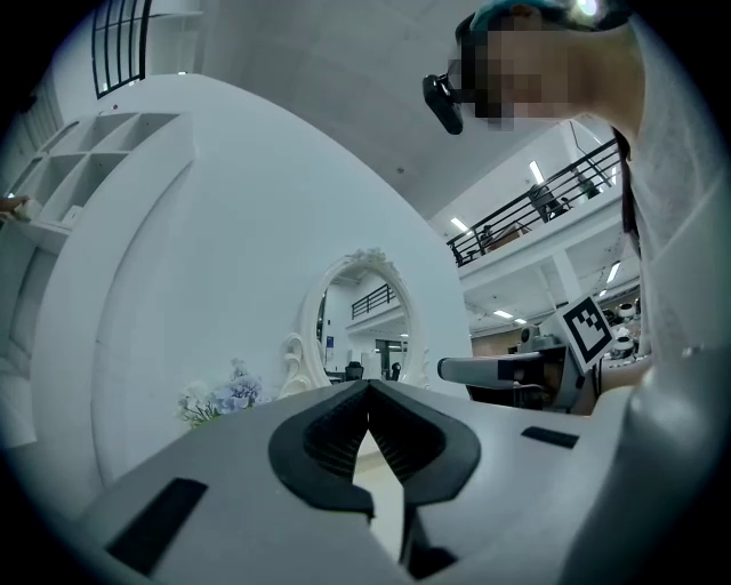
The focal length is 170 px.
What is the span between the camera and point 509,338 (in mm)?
5355

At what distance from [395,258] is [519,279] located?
3277mm

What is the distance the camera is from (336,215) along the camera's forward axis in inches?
32.74

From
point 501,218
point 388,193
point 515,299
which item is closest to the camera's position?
point 388,193

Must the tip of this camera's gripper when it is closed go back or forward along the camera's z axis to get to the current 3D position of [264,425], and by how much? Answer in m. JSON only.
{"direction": "back", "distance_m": 0.060}

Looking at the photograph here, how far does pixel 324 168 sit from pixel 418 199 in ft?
14.103

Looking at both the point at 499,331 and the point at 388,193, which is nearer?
the point at 388,193

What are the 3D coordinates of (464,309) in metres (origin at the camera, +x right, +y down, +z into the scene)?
(0.748, 0.117, 1.198)

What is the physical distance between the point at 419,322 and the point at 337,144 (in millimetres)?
1464

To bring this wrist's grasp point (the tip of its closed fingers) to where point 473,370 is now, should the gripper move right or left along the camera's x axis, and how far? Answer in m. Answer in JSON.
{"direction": "right", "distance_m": 0.099}

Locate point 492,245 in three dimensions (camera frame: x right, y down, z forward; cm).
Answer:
(257.6, -98.4, 295.6)

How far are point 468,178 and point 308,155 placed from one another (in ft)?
14.555

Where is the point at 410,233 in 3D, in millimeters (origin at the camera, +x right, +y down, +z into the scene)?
(315, -419, 1144)

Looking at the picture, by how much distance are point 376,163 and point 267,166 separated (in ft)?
13.037

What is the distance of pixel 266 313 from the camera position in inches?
20.54

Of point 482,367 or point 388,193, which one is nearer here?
point 482,367

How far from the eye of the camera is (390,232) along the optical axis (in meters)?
1.015

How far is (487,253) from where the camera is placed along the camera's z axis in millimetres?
2902

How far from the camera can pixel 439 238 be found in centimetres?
138.9

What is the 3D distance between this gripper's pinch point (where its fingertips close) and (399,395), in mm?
30

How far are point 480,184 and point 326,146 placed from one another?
4.284 m

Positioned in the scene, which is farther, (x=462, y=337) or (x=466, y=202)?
(x=466, y=202)

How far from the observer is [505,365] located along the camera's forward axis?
12.8 cm

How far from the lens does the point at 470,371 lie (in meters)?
0.148

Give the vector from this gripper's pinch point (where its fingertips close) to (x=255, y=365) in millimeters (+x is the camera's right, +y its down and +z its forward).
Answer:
(-344, 165, 341)

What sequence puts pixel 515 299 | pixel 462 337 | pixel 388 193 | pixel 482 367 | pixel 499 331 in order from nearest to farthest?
pixel 482 367 → pixel 462 337 → pixel 388 193 → pixel 515 299 → pixel 499 331

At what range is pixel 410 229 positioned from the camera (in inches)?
45.94
